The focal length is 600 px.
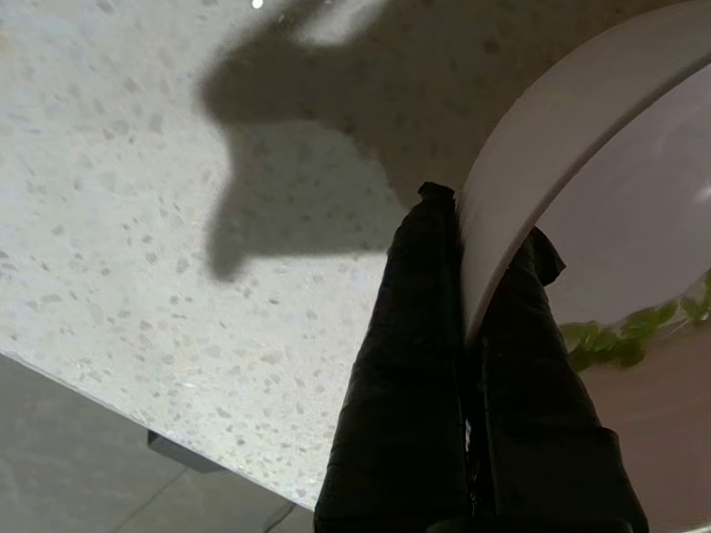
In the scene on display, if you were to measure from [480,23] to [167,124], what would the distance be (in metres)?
0.07

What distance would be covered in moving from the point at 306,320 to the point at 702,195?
0.357 feet

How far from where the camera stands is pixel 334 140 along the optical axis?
13.6 centimetres

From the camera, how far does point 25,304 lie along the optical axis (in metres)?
0.15

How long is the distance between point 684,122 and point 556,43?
4.0 centimetres

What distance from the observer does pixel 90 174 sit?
13.7 cm

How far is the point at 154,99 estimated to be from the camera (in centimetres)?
12.8

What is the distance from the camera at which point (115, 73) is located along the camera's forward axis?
12.5 cm

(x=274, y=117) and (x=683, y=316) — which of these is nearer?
(x=274, y=117)

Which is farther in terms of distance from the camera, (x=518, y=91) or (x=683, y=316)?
(x=683, y=316)

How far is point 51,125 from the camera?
0.13m

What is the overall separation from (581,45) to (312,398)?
118 millimetres

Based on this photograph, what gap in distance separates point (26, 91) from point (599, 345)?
160mm

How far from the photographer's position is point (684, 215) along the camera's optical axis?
0.507ft

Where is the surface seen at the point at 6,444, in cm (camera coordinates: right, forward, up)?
(-86.8, 156.1, -44.6)

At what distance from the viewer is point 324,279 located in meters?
0.15

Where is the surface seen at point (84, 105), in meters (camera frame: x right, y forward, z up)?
(-0.056, 0.129, 0.033)

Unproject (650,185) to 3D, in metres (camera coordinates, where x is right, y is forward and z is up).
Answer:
(0.075, 0.149, 0.021)

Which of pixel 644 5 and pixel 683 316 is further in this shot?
pixel 683 316

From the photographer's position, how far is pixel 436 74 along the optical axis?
128 mm

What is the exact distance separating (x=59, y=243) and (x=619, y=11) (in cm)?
13.6
